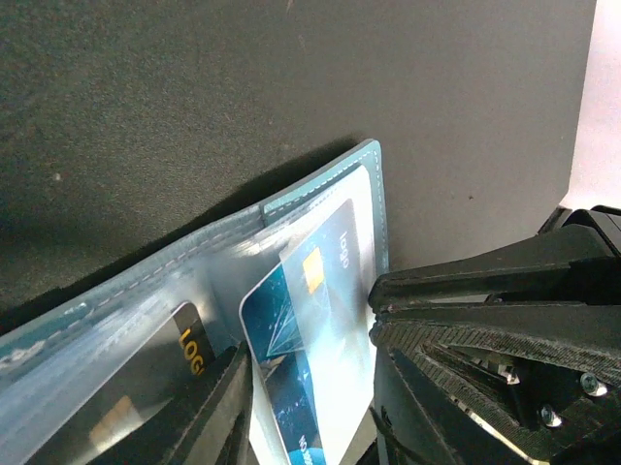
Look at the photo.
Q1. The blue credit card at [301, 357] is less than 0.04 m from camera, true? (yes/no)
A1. no

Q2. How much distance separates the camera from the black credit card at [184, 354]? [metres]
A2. Around 0.081 m.

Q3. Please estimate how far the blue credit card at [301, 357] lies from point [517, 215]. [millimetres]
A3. Somewhere around 299 mm.

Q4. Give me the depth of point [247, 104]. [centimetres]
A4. 9.5 cm, roughly.

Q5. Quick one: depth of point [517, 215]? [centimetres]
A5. Around 33.2 cm.

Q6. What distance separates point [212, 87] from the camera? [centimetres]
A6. Looks like 8.6 cm.

